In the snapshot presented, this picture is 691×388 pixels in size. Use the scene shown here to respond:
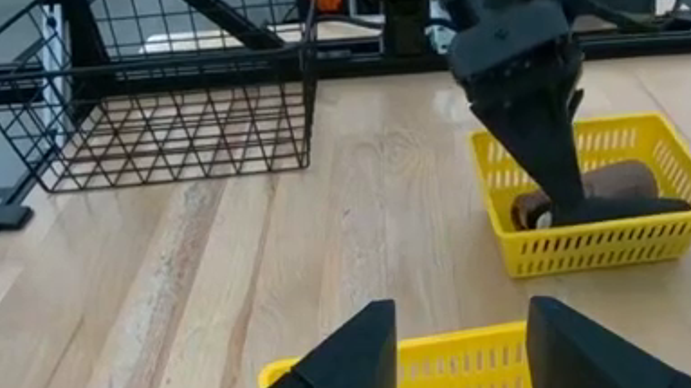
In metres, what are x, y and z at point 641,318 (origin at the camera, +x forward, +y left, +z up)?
(0.355, -0.191, -0.080)

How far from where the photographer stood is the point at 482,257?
1.389 ft

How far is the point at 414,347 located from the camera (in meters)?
0.29

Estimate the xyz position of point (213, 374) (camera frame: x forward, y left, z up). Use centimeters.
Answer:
(36.8, 8.1, -11.3)

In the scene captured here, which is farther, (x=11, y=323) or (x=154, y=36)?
(x=154, y=36)

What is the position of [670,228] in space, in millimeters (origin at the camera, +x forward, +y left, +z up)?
(358, -212, -22)

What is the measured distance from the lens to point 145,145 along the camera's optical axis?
2.057 ft

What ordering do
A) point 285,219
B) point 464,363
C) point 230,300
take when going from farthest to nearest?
point 285,219
point 230,300
point 464,363

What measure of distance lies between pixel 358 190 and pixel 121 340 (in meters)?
0.22

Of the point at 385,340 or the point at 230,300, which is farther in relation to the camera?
the point at 230,300

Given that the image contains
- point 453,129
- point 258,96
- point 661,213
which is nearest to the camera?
point 661,213

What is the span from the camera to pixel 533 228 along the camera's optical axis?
1.261 ft

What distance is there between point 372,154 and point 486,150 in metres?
0.14

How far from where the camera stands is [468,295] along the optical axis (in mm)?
395

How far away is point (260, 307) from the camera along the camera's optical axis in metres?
0.41

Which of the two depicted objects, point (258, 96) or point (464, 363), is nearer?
point (464, 363)

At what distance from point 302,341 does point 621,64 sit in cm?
50.5

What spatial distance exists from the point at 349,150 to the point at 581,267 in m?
0.26

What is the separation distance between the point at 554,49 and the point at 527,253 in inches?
5.91

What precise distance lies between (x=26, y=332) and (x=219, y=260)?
0.14 m

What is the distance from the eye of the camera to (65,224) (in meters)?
0.53

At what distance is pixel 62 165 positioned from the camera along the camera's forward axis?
1.998 feet

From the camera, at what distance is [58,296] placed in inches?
17.62
